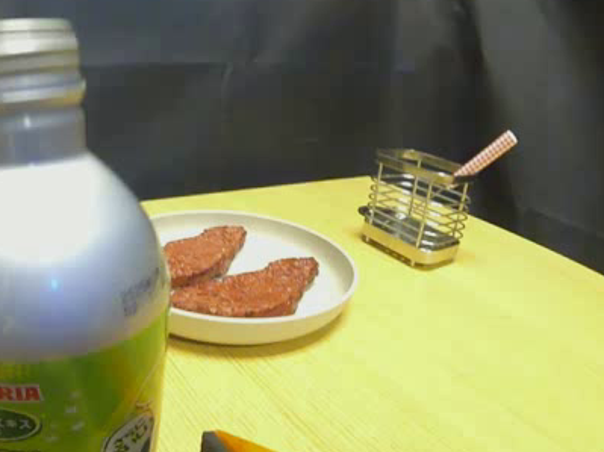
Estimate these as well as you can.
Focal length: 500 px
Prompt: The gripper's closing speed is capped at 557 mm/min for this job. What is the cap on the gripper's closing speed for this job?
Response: The gripper's closing speed is capped at 557 mm/min.

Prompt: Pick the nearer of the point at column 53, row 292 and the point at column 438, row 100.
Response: The point at column 53, row 292

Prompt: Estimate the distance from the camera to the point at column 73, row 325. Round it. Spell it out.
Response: Seven centimetres

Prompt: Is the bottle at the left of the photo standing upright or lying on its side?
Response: The bottle is standing upright.

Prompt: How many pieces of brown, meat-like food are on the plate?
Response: Two pieces

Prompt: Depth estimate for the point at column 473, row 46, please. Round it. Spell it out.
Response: Ninety-four centimetres

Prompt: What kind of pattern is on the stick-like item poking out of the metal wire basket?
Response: A red-and-white checked pattern

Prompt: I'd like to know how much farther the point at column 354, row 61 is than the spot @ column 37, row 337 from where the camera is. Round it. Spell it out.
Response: Seventy-three centimetres

